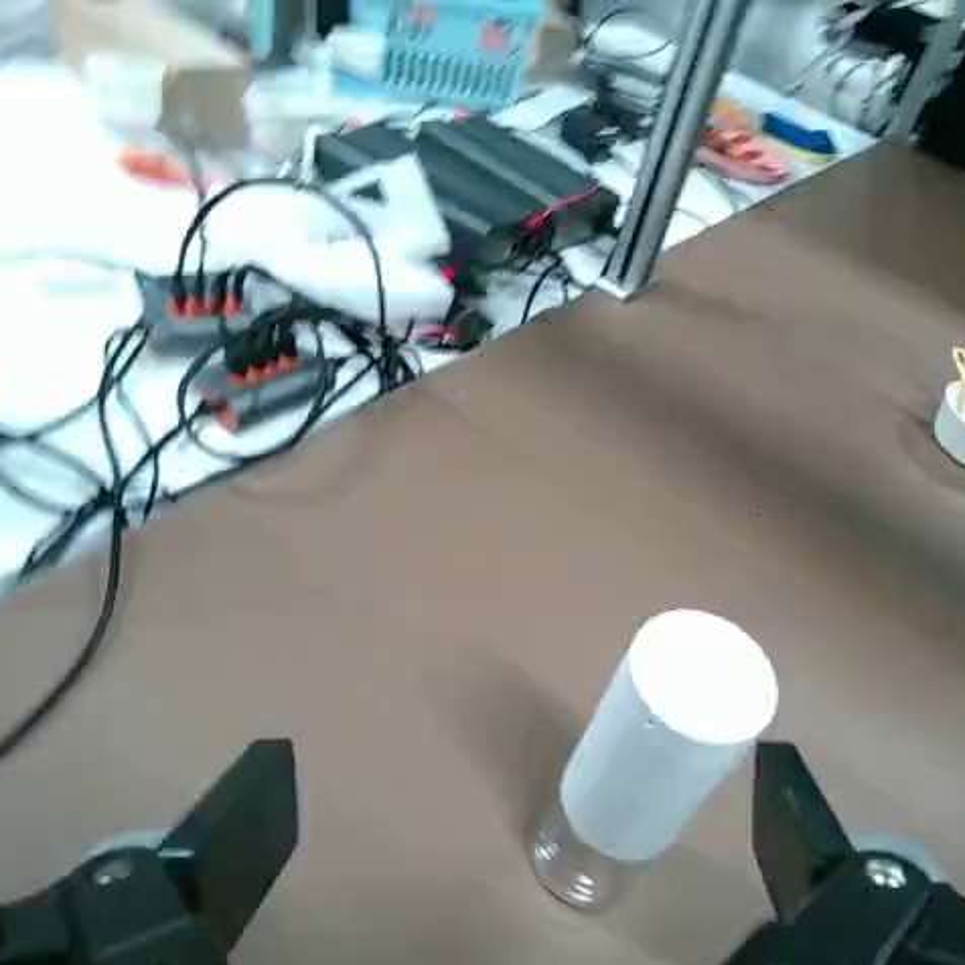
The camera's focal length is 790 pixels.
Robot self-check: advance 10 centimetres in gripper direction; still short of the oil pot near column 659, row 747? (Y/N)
Y
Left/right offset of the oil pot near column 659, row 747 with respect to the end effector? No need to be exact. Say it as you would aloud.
Four centimetres right
